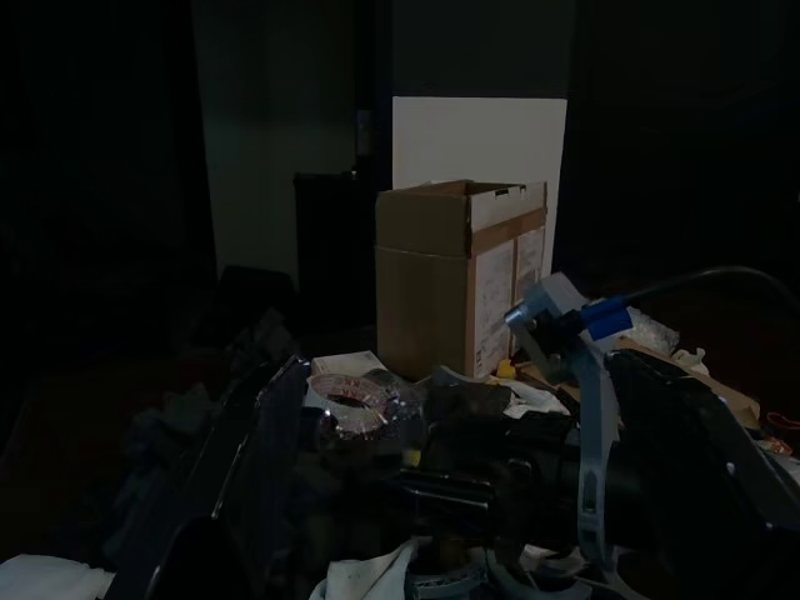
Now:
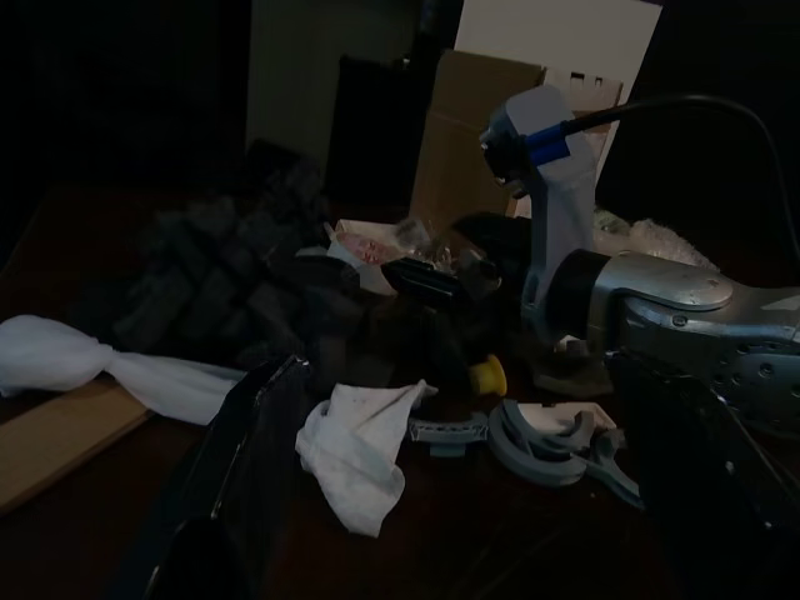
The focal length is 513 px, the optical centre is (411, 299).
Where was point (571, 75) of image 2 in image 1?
[496, 194]
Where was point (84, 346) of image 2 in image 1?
[76, 577]
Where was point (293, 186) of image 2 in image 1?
[262, 343]
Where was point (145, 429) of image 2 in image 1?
out of view
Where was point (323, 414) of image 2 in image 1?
[322, 595]
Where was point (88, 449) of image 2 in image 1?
out of view
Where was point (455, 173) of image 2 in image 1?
[412, 297]
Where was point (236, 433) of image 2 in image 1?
on the gripper
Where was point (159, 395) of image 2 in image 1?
out of view
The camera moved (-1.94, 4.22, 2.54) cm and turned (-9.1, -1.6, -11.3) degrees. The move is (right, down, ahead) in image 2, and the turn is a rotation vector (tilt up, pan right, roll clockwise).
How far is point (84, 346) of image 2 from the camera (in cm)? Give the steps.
Same point in image 1: (76, 577)
Lens distortion: small
With the camera's turn undone = (76, 577) rotated by (9.1, 1.6, 11.3) degrees = (78, 414)
Shift in y = 414 - 346 = 68 px
Pixels from centre = 414 - 299 = 115 px
Depth = (focal length * move down - pixels from centre * move ahead) / shift = (513 * 4.22 - 115 * 2.54) / 68 = (2164.86 - 292.1) / 68 = 1872.76 / 68 = 27.5 cm
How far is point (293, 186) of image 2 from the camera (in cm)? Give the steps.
Same point in image 1: (262, 343)
Lens distortion: small
With the camera's turn undone = (262, 343) rotated by (9.1, 1.6, 11.3) degrees = (279, 233)
Shift in y = 233 - 186 = 47 px
Pixels from centre = 233 - 299 = -66 px
Depth = (focal length * move down - pixels from centre * move ahead) / shift = (513 * 4.22 - (-66) * 2.54) / 47 = (2164.86 - (-167.64)) / 47 = 2332.5 / 47 = 49.6 cm
